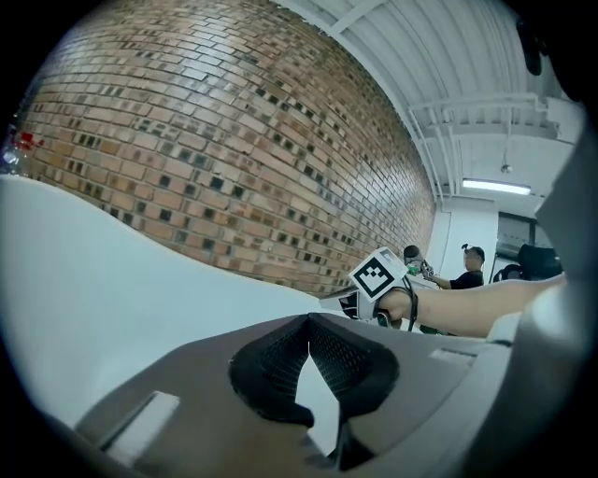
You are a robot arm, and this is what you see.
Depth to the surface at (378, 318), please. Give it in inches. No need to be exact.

It's about 9in away.

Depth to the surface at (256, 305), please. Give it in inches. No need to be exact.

It's about 24in away.

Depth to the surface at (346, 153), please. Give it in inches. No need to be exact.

It's about 31in away.

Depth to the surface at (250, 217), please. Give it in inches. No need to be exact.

It's about 24in away.

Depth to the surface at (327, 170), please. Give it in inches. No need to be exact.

It's about 30in away.

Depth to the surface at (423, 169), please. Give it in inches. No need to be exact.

It's about 64in away.

